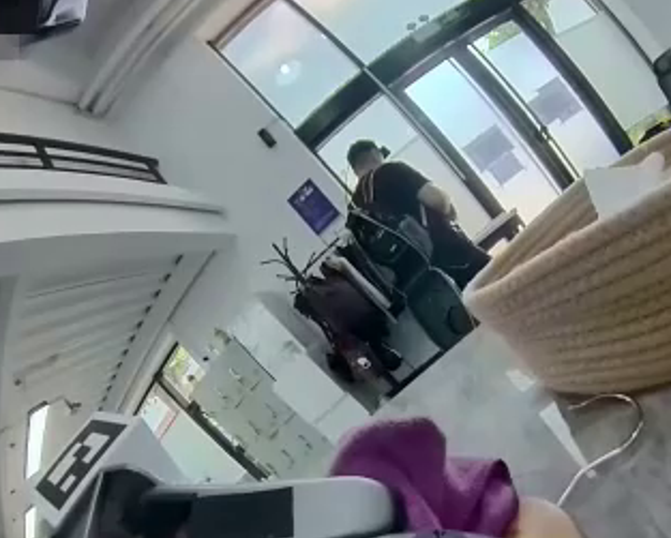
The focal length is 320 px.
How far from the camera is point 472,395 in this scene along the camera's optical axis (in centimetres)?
27.6

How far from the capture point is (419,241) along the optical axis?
4.849ft

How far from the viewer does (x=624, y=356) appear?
4.21 inches

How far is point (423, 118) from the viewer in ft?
10.62

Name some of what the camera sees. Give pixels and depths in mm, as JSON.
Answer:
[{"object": "woven basket", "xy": [657, 269], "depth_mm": 89}]

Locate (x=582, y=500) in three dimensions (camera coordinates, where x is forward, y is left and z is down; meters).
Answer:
(0.088, -0.104, 0.097)

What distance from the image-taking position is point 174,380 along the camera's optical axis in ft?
13.48

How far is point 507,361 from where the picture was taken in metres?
0.28

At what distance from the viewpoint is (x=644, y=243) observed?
0.295 ft

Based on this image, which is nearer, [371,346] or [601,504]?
[601,504]

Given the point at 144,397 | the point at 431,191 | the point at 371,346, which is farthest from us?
the point at 144,397

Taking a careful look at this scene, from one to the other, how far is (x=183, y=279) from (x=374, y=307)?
2.21m

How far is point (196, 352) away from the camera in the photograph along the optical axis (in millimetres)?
3668

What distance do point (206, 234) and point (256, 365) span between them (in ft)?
4.15

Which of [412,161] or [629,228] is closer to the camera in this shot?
[629,228]

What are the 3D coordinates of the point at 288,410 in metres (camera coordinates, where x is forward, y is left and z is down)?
(2.971, 0.503, 1.304)

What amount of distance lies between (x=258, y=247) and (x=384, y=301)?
56.75 inches

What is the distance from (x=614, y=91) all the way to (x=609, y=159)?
79.8 centimetres
